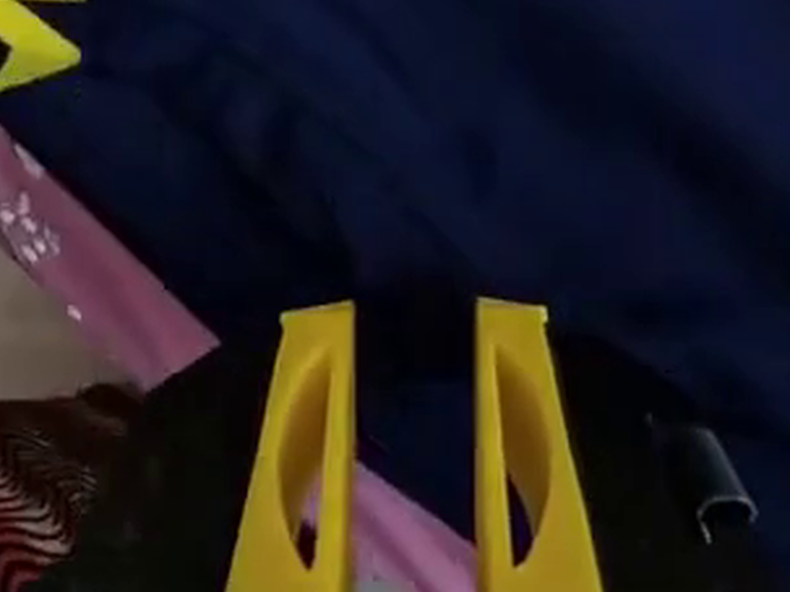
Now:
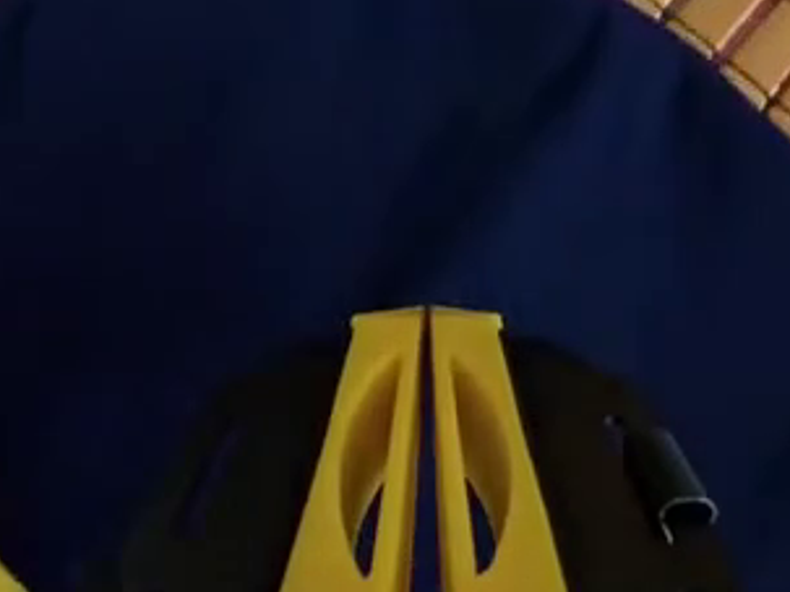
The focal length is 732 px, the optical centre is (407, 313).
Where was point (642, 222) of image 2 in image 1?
out of view
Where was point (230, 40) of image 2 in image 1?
out of view
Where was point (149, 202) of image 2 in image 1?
out of view
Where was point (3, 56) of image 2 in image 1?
out of view
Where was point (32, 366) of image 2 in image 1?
out of view
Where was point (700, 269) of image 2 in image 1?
out of view
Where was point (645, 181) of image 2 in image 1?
out of view
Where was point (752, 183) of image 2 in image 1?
out of view
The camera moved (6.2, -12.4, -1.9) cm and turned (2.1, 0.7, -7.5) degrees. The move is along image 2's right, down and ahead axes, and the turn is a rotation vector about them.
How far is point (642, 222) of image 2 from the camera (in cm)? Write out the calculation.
In image 1: out of view, so can't triangulate
Depth by eye ≈ 18.8 cm
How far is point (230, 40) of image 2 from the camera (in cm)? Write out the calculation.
In image 1: out of view, so can't triangulate
Depth by eye ≈ 21.3 cm
